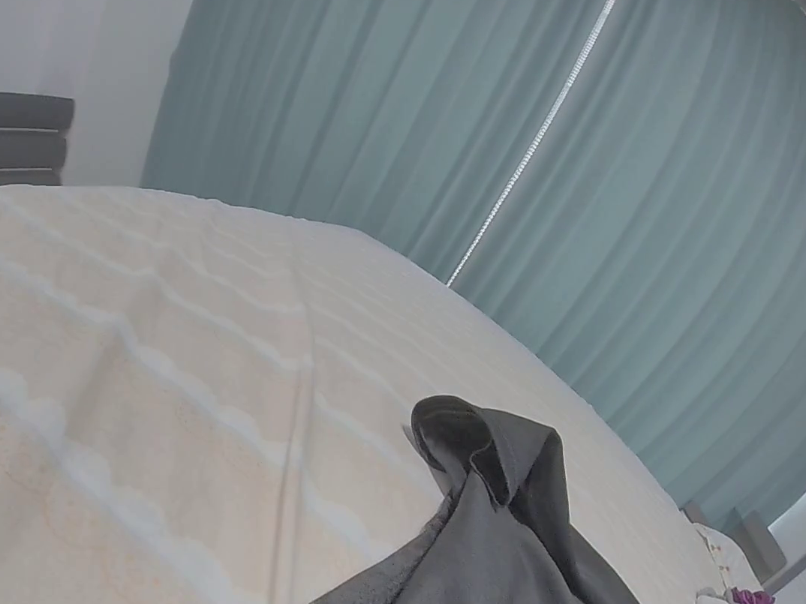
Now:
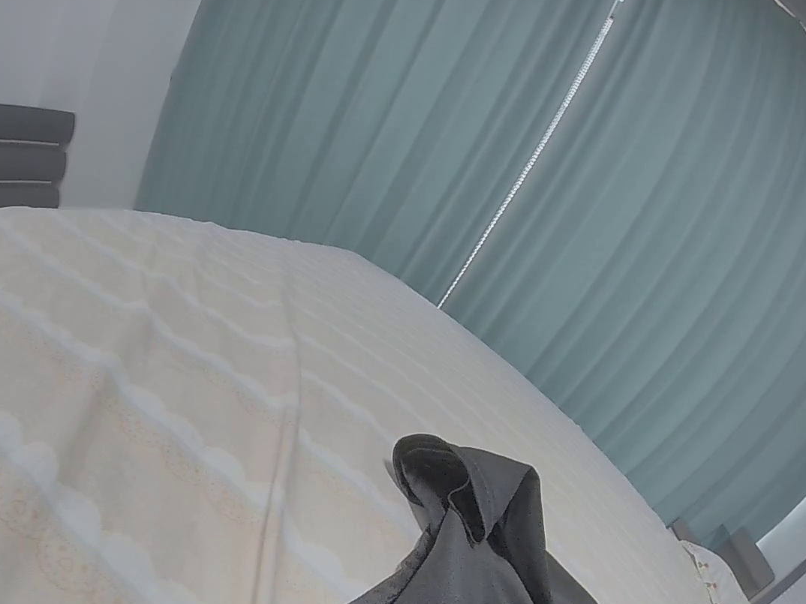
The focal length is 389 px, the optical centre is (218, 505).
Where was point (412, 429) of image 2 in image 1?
[431, 392]
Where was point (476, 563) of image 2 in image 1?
[500, 528]
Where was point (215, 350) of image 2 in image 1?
[225, 315]
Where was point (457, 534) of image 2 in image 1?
[480, 497]
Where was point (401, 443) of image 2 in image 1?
[419, 406]
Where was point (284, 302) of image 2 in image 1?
[293, 274]
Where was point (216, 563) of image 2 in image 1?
[234, 520]
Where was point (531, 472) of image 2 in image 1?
[554, 434]
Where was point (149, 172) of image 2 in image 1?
[151, 158]
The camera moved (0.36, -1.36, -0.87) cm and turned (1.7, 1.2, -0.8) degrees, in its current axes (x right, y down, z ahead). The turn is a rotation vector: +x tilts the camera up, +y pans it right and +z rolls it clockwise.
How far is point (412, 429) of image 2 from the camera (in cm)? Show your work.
In image 1: (431, 392)
Lens distortion: too large to triangulate
Depth ~ 31.0 cm
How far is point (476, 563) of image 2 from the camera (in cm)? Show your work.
In image 1: (500, 528)
Lens distortion: too large to triangulate
Depth ~ 19.8 cm
